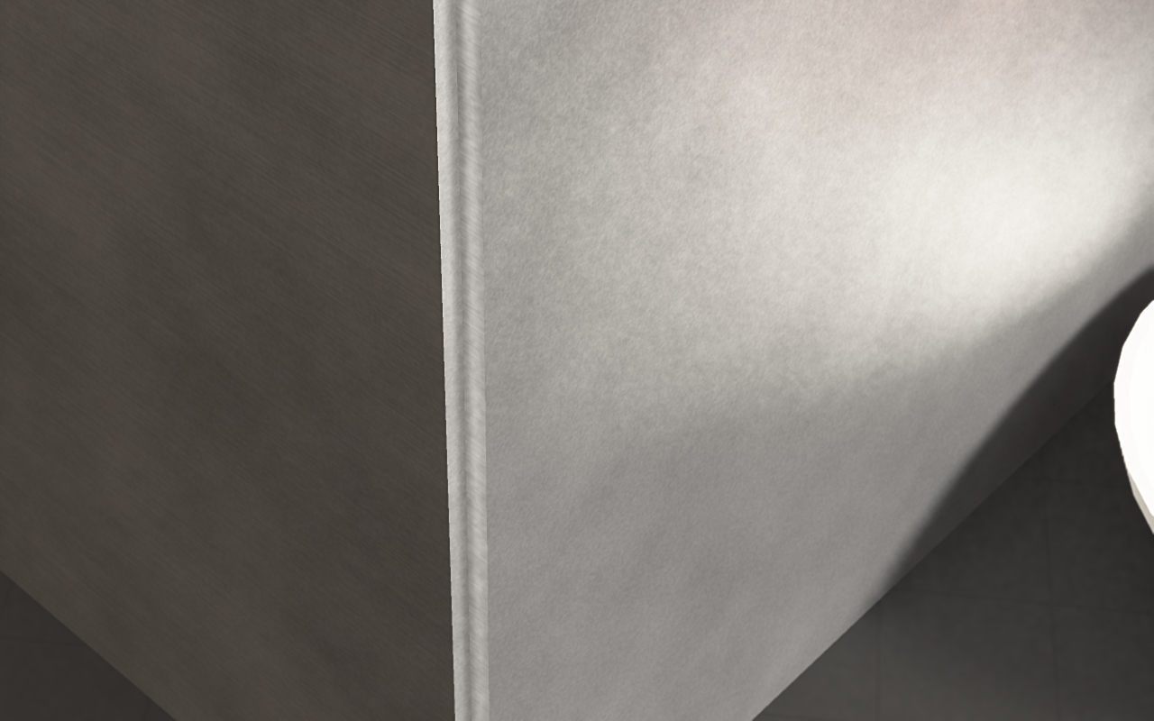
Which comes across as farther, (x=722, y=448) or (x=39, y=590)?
(x=39, y=590)

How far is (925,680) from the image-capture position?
1.393 ft

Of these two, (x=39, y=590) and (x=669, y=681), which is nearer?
(x=669, y=681)

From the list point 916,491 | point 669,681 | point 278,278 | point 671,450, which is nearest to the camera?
point 278,278

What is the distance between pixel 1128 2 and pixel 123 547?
20.7cm

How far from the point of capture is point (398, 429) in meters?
0.292

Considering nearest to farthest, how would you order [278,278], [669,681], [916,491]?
[278,278]
[669,681]
[916,491]

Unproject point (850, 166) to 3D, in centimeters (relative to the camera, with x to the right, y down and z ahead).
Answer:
(4.2, -3.0, 32.8)

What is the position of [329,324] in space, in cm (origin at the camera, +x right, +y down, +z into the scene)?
(-3.4, -0.5, 29.0)

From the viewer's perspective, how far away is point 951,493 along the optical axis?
442mm

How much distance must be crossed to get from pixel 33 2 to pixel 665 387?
10.7cm

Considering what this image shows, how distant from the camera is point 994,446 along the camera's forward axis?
17.65 inches

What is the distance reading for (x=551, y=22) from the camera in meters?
0.248

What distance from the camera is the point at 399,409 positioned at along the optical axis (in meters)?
0.289

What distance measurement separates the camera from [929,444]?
1.368ft

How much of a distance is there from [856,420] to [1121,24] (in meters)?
0.087

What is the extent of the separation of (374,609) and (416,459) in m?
0.043

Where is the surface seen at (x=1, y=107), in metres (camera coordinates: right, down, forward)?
(-0.089, -0.039, 0.326)

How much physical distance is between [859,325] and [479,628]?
0.091 metres

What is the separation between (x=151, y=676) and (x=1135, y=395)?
206mm

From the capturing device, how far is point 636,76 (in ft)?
0.880

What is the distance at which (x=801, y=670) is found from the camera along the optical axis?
16.70 inches

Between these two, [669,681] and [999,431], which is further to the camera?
[999,431]
